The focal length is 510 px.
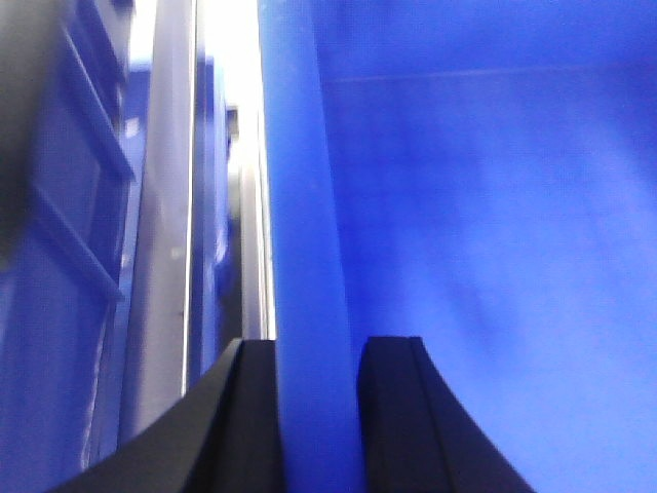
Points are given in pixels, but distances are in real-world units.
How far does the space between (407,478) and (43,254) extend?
0.655 feet

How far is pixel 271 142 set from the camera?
0.117 metres

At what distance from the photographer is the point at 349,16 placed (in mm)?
290

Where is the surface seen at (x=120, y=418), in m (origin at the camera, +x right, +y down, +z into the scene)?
(-0.102, 0.100, 0.265)

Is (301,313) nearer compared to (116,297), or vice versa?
(301,313)

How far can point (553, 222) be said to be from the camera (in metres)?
0.289

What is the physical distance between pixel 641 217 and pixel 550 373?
0.125 meters

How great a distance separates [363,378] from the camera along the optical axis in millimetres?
96

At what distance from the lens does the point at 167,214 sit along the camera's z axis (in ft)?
1.075

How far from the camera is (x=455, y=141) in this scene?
0.992 ft

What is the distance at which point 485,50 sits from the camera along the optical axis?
32.3cm

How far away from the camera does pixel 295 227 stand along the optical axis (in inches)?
4.10

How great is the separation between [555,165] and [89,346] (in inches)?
11.14

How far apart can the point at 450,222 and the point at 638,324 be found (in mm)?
118

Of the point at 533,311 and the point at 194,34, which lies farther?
the point at 194,34

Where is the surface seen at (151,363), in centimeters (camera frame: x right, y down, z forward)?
(-9.0, 7.6, 27.8)

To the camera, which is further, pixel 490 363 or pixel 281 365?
pixel 490 363
